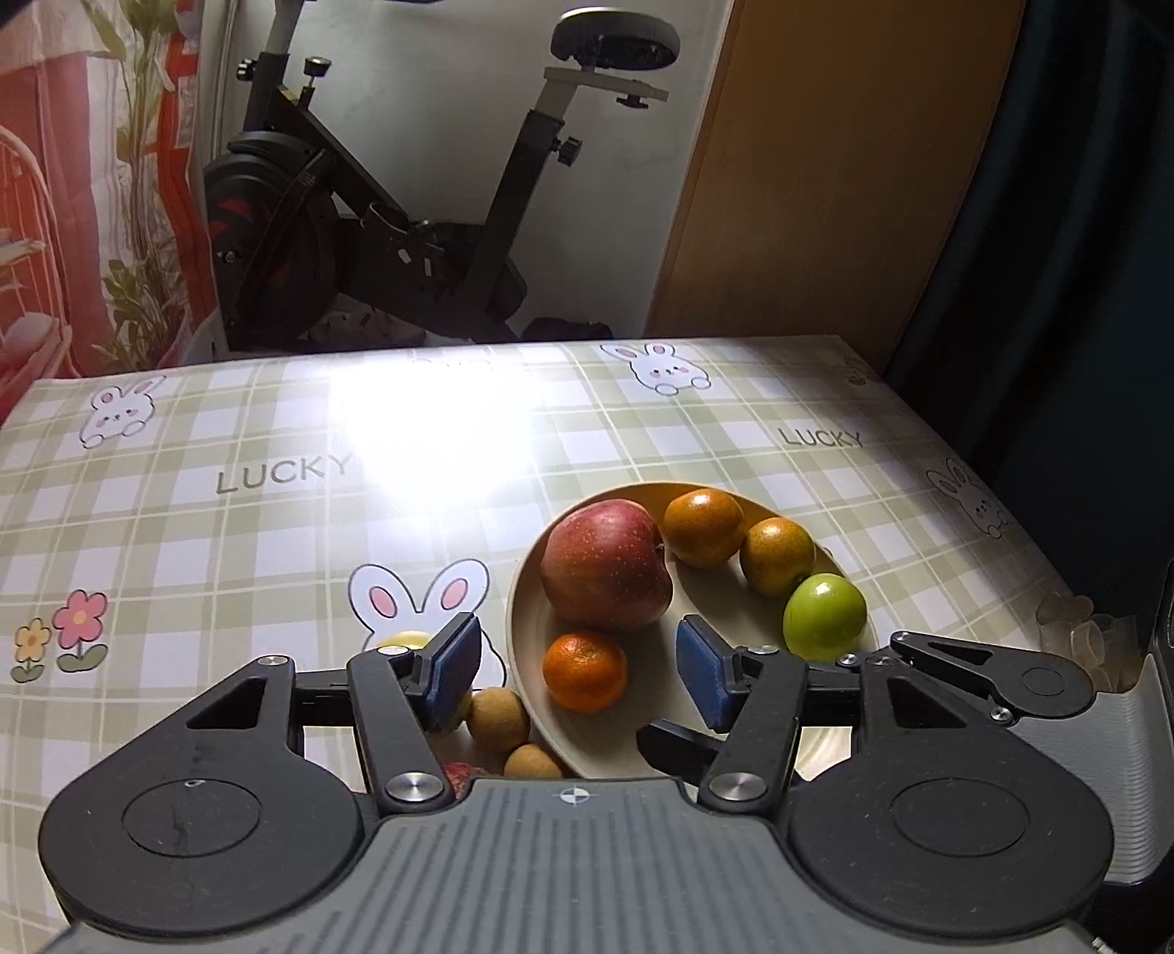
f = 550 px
Q: Can the hand, opened 10 centimeters, get around the red apple near <605, 577>?
a: No b: Yes
A: b
Q: Depth reading at the green fruit near <825, 614>?
a: 36 centimeters b: 25 centimeters
A: b
Q: how far the beige plate near <596, 746> from the red apple near <605, 577>
a: 4 centimeters b: 2 centimeters c: 8 centimeters d: 1 centimeter
A: c
